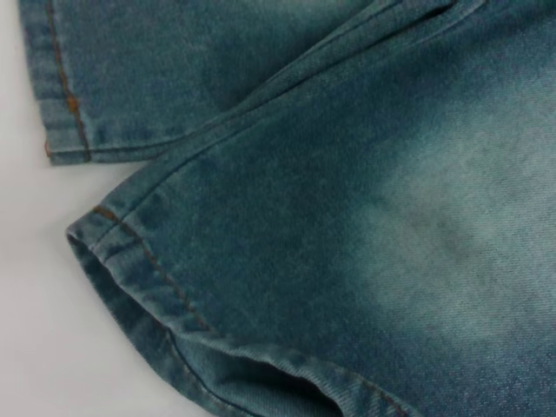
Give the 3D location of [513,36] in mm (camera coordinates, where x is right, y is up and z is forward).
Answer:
(102, 74, 225)

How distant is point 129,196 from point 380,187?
0.342 feet

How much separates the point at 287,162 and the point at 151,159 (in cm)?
5.8

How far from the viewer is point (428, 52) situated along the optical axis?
22.4 cm

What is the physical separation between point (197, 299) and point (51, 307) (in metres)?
0.060

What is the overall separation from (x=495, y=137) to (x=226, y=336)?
5.56 inches

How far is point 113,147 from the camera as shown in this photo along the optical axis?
227 millimetres

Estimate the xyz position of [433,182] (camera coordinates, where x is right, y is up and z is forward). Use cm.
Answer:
(6.9, 1.2, 22.5)

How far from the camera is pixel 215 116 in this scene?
229 mm

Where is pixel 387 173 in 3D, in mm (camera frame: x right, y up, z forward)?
(49, 16, 226)

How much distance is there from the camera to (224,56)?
0.235 m

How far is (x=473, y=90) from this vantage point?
227 mm

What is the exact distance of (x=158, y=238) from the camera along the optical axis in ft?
0.717

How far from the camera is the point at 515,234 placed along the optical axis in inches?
8.72

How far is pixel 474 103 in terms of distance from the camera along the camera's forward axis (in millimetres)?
228

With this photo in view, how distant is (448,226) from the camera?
0.223 meters

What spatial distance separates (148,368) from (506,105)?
18.7 centimetres
